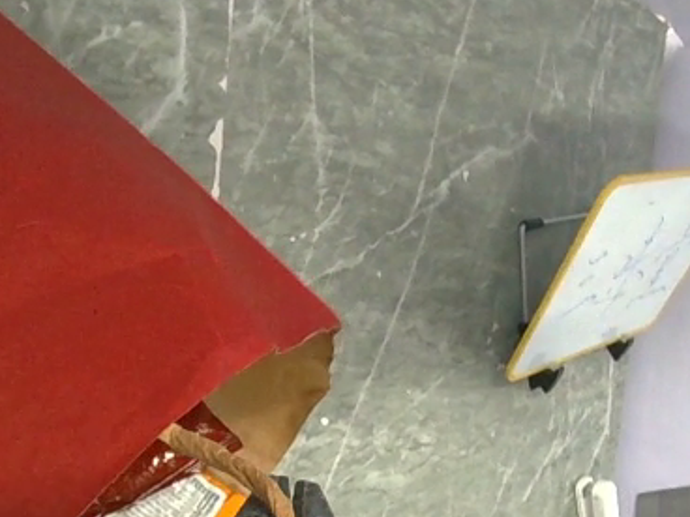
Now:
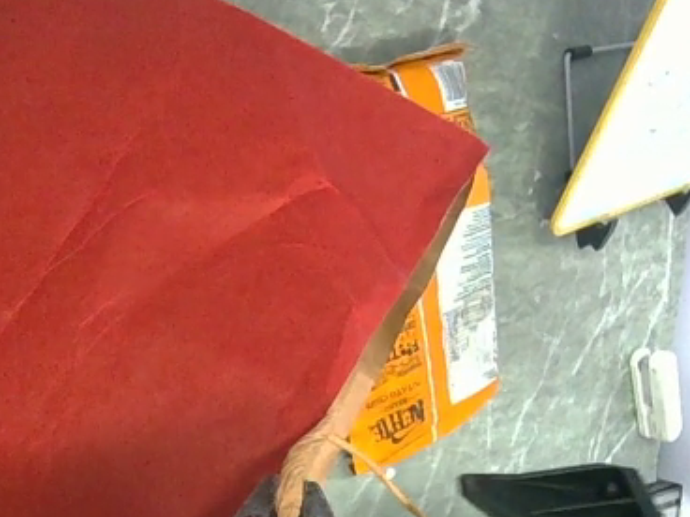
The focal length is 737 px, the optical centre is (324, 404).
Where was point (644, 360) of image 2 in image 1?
[587, 487]
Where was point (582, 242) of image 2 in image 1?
[533, 385]
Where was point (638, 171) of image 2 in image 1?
[582, 327]
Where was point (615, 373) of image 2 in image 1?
[562, 499]
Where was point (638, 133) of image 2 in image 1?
[581, 299]
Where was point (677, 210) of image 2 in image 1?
[617, 356]
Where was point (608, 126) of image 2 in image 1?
[555, 295]
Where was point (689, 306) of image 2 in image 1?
[628, 436]
